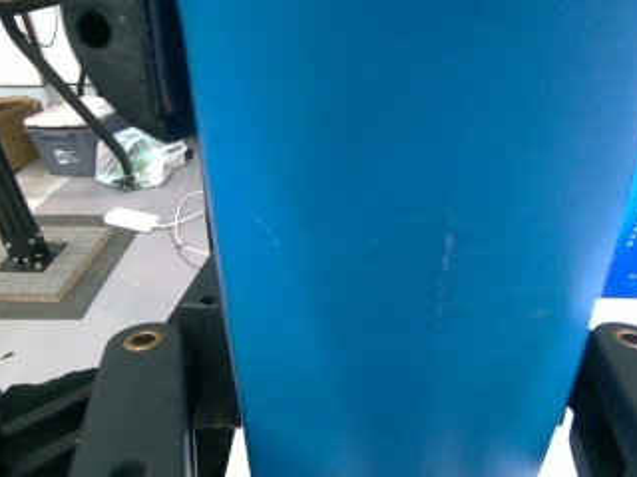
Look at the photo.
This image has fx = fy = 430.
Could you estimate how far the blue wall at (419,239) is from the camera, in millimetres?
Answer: Close to 48 millimetres.
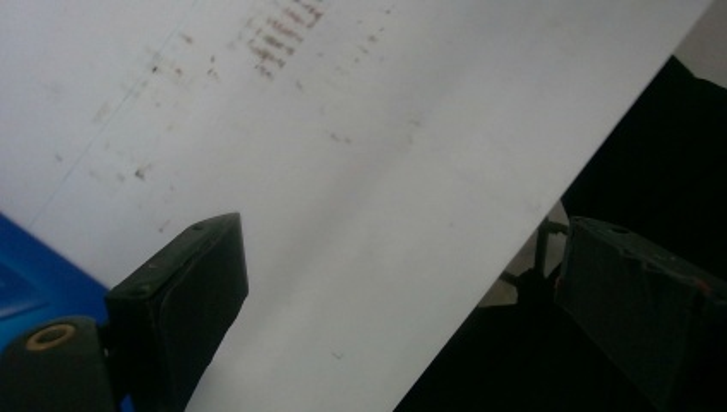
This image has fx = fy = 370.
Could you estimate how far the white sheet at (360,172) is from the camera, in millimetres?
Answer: Close to 277 millimetres.
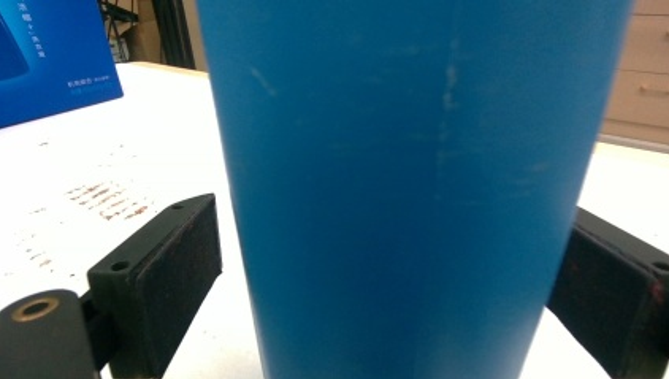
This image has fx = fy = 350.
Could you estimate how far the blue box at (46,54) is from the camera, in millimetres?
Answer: Close to 368 millimetres.
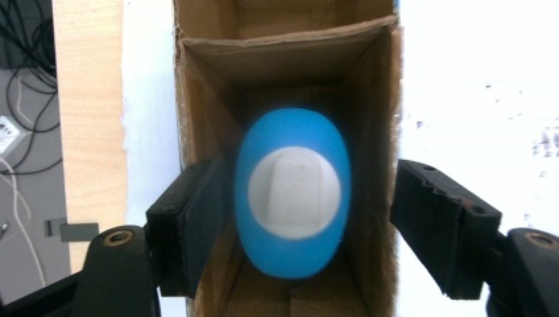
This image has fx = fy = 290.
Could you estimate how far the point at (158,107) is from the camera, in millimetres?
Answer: Close to 301 millimetres.
